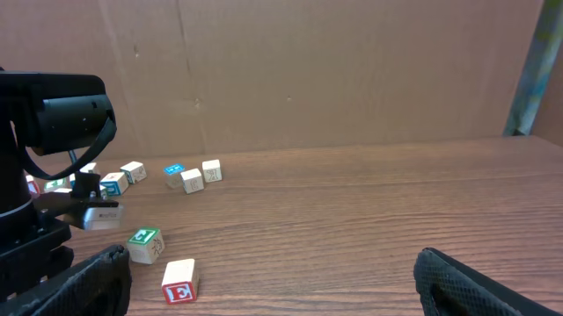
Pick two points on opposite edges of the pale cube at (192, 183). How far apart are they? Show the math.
Physical size ~ 3.8 cm
Endpoints: (189, 170), (195, 192)
Size in pixels = sqrt((195 - 189)**2 + (192 - 170)**2) = 23 px
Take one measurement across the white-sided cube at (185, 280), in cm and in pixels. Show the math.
Physical size ~ 3.6 cm
Endpoints: (162, 283), (198, 279)
Size in pixels = sqrt((198 - 162)**2 + (283 - 279)**2) = 36 px
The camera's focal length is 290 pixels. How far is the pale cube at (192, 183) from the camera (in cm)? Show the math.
Distance = focal length * physical size / size in pixels = 290 * 3.8 / 23 = 47.9 cm
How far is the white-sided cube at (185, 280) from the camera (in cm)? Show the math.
Distance = focal length * physical size / size in pixels = 290 * 3.6 / 36 = 29.0 cm
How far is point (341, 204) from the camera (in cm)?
43.5
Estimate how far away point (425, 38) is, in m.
0.535
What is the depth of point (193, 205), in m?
0.456
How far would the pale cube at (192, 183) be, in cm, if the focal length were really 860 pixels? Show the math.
Distance = focal length * physical size / size in pixels = 860 * 3.8 / 23 = 142.1 cm
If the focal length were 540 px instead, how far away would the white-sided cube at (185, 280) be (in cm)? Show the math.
Distance = focal length * physical size / size in pixels = 540 * 3.6 / 36 = 54.0 cm
